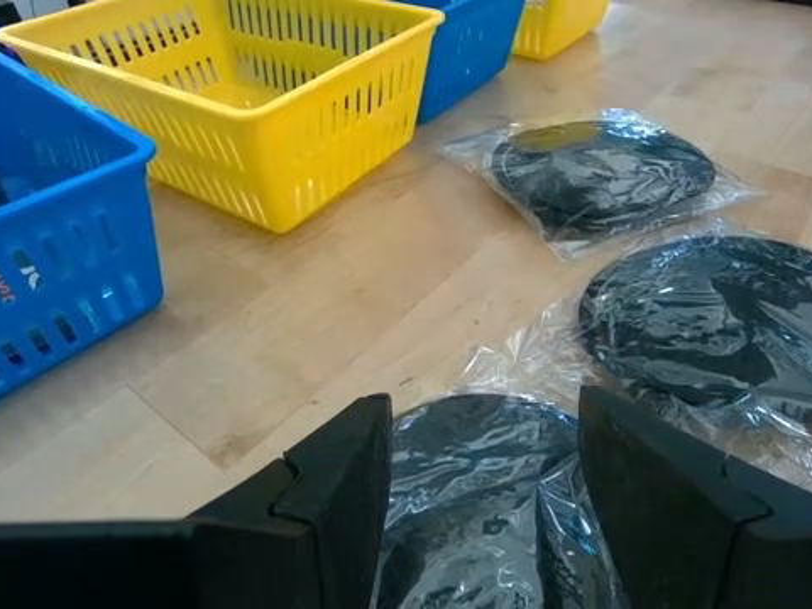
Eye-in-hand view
Q: Tell me the along-axis distance from the gripper's tips to the wrapped dark disc at <476, 482>. Reply in plain English.
A: The forward offset of the wrapped dark disc at <476, 482> from the gripper's fingertips along the gripper's axis is 12 mm.
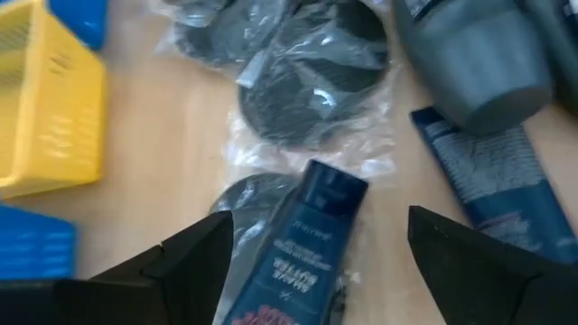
Q: Tell me the along-axis distance from the gripper's tips to the navy tube at <302, 244>. Reply in plain English.
A: The forward offset of the navy tube at <302, 244> from the gripper's fingertips along the gripper's axis is 16 mm.
